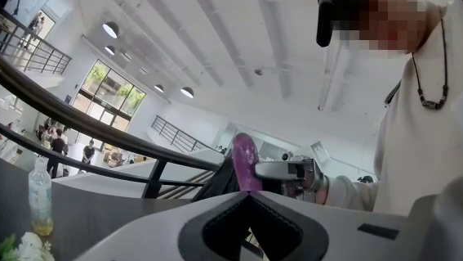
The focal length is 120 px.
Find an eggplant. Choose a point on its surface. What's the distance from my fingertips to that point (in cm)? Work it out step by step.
Where the fingertips would meet: pixel (258, 187), depth ≈ 11.0 cm
Eggplant: pixel (245, 160), depth ≈ 19.4 cm
Forward = object depth − fingertip depth = 19.4 − 11.0 = 8.4 cm
Right of the fingertips ≈ -1.5 cm
Down from the fingertips ≈ -0.5 cm
Distance = √(forward² + right² + down²) = √(8.4² + (-1.5)² + (-0.5)²) = 8.5 cm
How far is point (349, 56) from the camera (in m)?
1.715
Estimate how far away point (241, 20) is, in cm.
227.5
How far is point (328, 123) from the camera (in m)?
3.229
